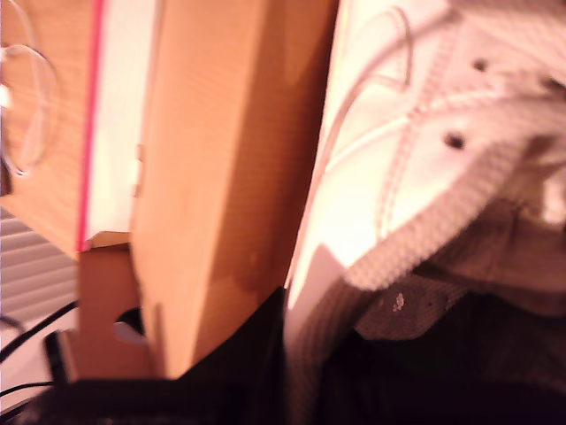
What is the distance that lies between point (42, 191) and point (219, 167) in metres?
0.428

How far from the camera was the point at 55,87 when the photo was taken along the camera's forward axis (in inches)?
17.46

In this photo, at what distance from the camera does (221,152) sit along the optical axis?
0.157m

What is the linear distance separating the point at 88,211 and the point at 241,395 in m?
0.313

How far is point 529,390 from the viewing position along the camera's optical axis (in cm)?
5.6

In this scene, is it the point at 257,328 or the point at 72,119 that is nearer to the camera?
the point at 257,328

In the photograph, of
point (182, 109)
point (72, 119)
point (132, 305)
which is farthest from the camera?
point (72, 119)

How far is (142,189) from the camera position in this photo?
30.9cm

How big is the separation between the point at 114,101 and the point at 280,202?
20.6 centimetres

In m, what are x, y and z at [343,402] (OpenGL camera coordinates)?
(0.010, -0.035, -0.073)

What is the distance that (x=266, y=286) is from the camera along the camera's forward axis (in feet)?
0.627

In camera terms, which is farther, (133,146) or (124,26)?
(133,146)

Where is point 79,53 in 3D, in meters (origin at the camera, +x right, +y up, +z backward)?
(-0.211, 0.160, -0.408)

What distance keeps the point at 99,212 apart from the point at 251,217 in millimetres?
220

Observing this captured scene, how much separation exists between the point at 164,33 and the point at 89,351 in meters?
0.214

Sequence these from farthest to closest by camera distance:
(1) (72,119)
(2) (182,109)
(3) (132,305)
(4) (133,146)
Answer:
(1) (72,119), (4) (133,146), (3) (132,305), (2) (182,109)

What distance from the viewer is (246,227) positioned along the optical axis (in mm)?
170

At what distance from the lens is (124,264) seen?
324 mm

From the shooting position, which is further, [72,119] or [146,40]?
[72,119]

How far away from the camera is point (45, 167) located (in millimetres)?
477

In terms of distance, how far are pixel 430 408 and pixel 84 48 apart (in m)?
0.453

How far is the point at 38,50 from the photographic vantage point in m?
0.457

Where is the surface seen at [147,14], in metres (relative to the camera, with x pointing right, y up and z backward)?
(-0.103, 0.144, -0.295)
